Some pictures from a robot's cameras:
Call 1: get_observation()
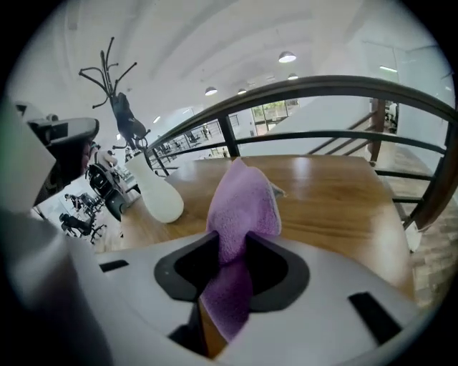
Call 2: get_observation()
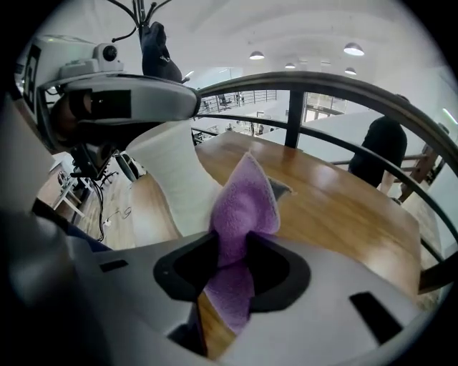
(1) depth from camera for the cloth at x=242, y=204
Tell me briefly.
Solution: 4.0 inches or so.
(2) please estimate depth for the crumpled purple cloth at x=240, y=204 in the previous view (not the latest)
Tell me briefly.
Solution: Close to 4.2 inches.
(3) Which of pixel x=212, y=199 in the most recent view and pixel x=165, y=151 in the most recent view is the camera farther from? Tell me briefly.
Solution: Pixel x=212, y=199 in the most recent view is farther.
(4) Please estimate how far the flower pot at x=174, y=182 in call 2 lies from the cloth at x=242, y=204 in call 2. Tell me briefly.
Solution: Roughly 2.6 inches in a straight line.
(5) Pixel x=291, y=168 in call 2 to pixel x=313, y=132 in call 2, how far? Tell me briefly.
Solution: roughly 9.3 inches
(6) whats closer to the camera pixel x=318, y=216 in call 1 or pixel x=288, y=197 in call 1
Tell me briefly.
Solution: Pixel x=318, y=216 in call 1, it seems.
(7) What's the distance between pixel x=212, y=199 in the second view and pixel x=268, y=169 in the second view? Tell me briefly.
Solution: About 9.8 inches, straight-line.
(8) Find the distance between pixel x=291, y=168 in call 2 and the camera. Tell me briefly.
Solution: Roughly 12.2 inches.
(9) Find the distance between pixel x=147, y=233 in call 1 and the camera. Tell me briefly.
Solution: It's roughly 10.9 inches from the lens.
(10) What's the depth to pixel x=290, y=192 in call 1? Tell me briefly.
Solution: 9.9 inches, roughly.
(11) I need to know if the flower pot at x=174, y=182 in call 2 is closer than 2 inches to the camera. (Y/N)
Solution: N
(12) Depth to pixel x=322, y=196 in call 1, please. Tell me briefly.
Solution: Approximately 8.1 inches.
